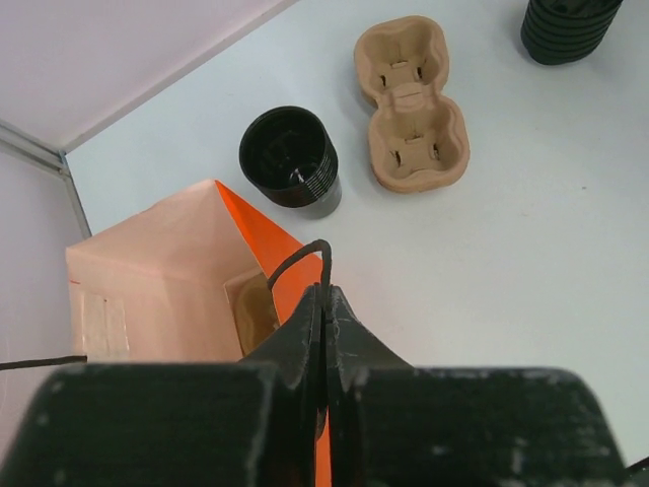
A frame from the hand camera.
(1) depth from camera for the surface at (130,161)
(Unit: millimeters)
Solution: 592 millimeters
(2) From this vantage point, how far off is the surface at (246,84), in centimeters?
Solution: 57.7 centimeters
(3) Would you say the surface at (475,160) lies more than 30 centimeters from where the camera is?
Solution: yes
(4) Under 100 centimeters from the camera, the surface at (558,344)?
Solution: yes
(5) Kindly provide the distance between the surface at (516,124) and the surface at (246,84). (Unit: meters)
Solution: 0.372 meters
